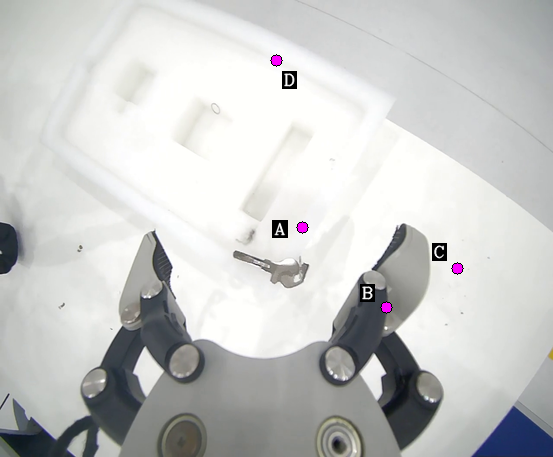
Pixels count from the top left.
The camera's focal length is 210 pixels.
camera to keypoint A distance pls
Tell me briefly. Looks like 0.186 m.
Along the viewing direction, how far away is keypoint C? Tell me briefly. 0.200 m or so.
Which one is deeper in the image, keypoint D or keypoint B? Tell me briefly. Keypoint D, I'd say.
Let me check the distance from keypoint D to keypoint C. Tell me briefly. Looks like 0.276 m.
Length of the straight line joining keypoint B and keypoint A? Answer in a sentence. I'd say 0.115 m.
